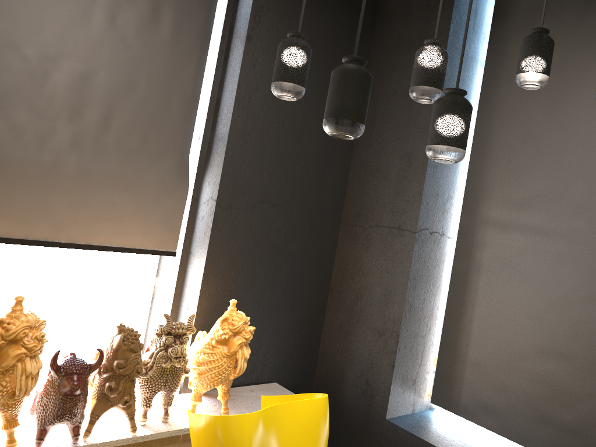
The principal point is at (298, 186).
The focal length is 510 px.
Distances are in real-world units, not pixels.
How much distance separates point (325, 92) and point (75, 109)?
5.44 ft

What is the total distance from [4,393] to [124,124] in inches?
59.0

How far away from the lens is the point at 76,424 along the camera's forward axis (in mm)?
2274

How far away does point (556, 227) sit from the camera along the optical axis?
3112 millimetres

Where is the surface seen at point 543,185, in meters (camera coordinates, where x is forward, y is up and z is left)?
(3.21, 0.01, -1.53)

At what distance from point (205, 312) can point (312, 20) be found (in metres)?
2.05

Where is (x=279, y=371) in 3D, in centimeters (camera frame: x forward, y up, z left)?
(358, -129, 13)

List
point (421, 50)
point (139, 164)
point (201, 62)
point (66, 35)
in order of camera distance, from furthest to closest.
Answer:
1. point (201, 62)
2. point (139, 164)
3. point (66, 35)
4. point (421, 50)

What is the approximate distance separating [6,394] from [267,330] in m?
1.73

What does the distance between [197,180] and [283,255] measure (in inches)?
30.5

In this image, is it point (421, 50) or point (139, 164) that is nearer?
point (421, 50)

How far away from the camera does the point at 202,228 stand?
10.5 ft

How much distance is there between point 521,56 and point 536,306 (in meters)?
1.75

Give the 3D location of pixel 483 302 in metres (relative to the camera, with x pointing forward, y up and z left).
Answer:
(3.38, -0.77, -1.22)

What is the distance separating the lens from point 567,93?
3191mm

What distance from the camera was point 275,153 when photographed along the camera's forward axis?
11.2 ft

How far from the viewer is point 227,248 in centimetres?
322

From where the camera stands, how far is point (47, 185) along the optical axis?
2703 mm

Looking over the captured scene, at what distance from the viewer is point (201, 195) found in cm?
328

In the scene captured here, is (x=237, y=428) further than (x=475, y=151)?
No

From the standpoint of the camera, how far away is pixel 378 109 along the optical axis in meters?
3.76

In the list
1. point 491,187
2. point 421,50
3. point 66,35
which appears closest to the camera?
point 421,50
